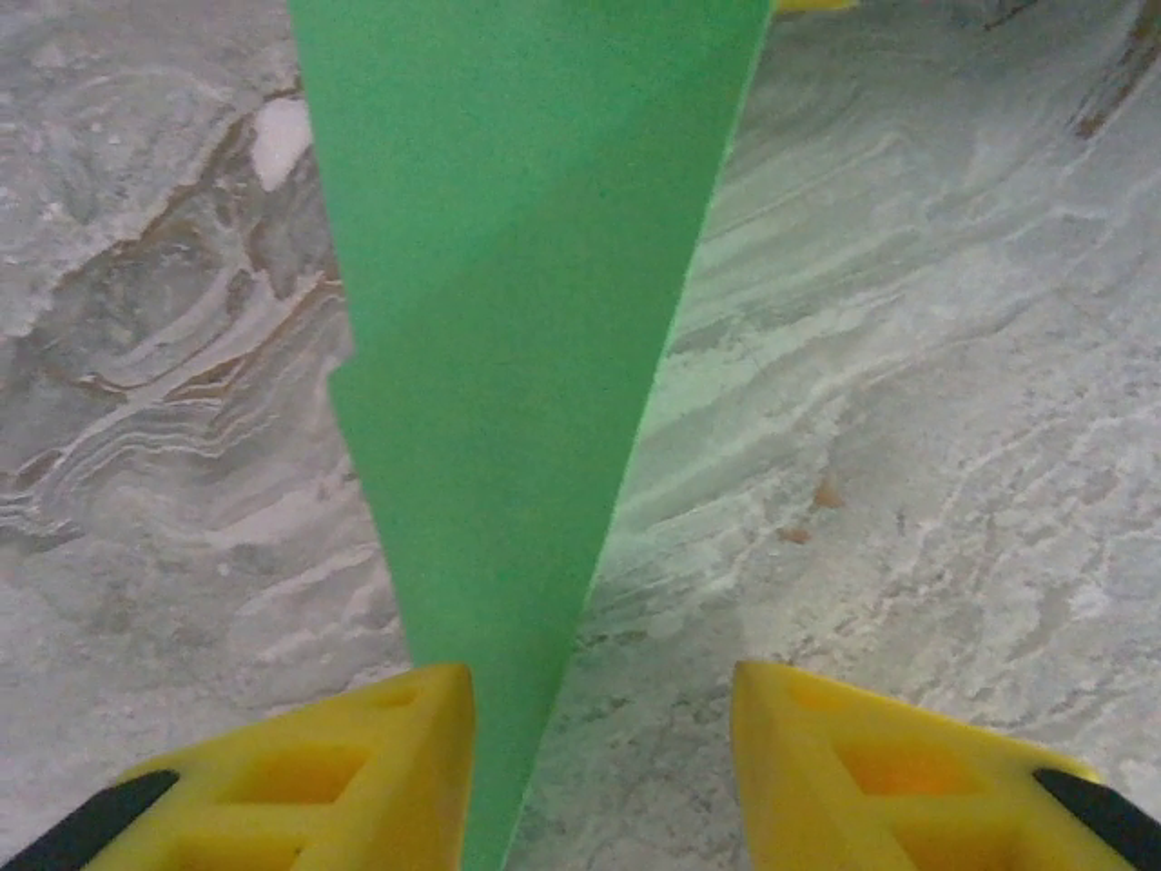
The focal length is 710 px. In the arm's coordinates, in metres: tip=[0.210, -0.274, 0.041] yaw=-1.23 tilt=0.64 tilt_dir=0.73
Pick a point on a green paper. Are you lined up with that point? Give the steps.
Green paper: at (521, 153)
Where the gripper would land, going straight down: (640, 669)
Gap right in the image ~ -0.020 m
Gap up in the image ~ 0.092 m
Image right, in the arm's axes = (cos(yaw), sin(yaw)) = (cos(-1.23), sin(-1.23)) = (0.334, -0.942)
Image up, in the arm's axes = (-sin(yaw), cos(yaw)) = (0.942, 0.334)
Move = gap right * image right + gap up * image up = -0.020 * (0.334, -0.942) + 0.092 * (0.942, 0.334) = (0.080, 0.050) m
New position = tip + move = (0.210, -0.274) + (0.080, 0.050) = (0.290, -0.224) m
Distance to move = sqrt(0.080**2 + 0.050**2) = 0.094 m
Lined up (within 0.02 m)? 0.094 >= 0.02, so no
